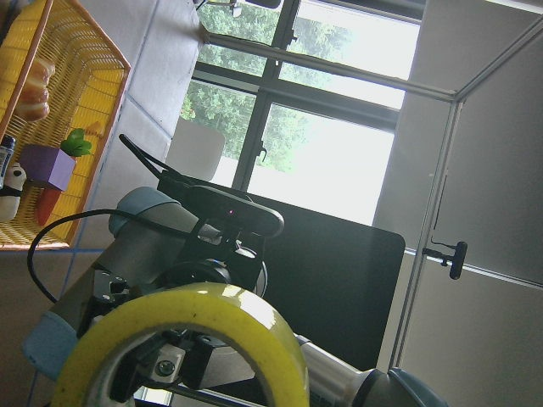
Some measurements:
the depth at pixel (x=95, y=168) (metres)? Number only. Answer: 0.801
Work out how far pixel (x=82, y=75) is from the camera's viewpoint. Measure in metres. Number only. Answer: 0.767
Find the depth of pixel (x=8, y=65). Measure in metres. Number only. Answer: 0.550
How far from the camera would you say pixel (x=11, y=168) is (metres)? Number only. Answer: 0.595
